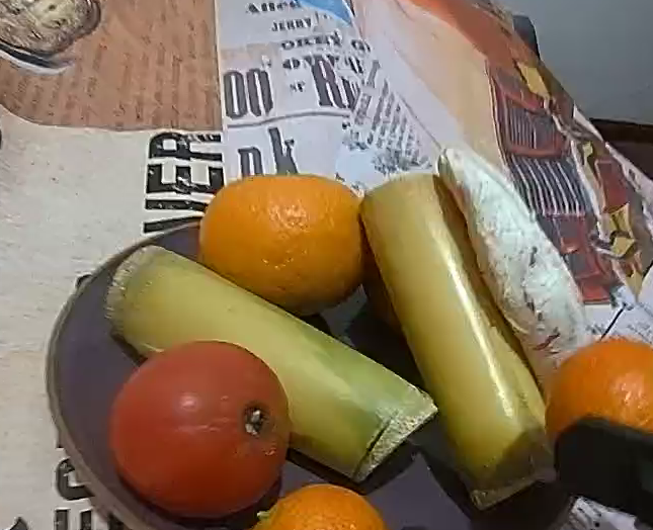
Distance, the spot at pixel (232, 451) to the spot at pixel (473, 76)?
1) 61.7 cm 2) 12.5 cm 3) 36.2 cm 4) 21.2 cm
3) 36.2 cm
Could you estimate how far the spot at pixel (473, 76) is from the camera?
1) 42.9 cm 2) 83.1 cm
1) 42.9 cm
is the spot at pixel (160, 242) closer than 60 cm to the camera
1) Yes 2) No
1) Yes
